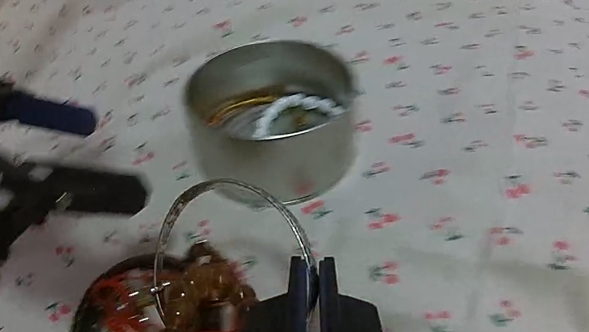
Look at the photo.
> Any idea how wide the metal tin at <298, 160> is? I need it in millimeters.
87 millimeters
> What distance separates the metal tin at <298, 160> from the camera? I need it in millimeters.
197 millimeters
